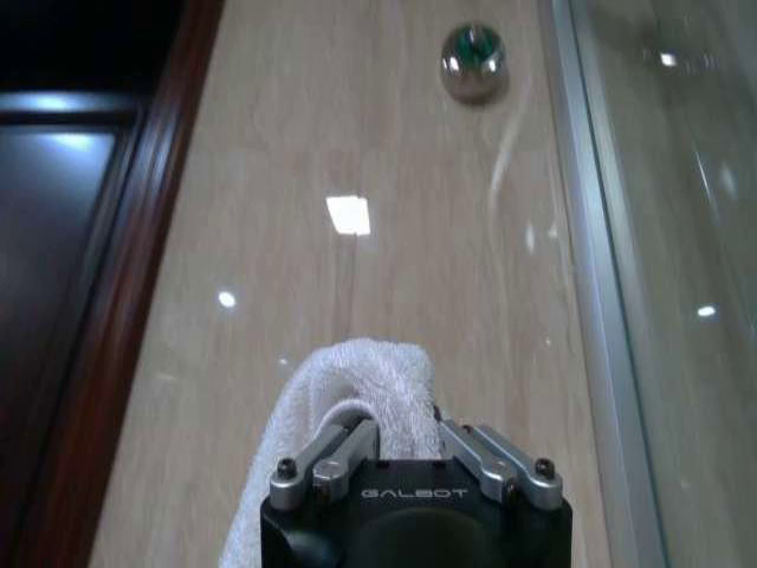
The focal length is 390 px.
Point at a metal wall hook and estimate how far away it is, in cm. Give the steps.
Pixel: (474, 58)
Endpoints: (441, 66), (504, 60)
Apparent span = sqrt((504 - 441)^2 + (66 - 60)^2) = 63 px
Real span ≈ 8.2 cm
Distance = focal length * real span / apparent span = 390 * 8.2 / 63 = 50.8 cm
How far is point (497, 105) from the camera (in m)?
0.52
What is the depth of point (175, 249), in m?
0.48
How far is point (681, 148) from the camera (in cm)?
43.4
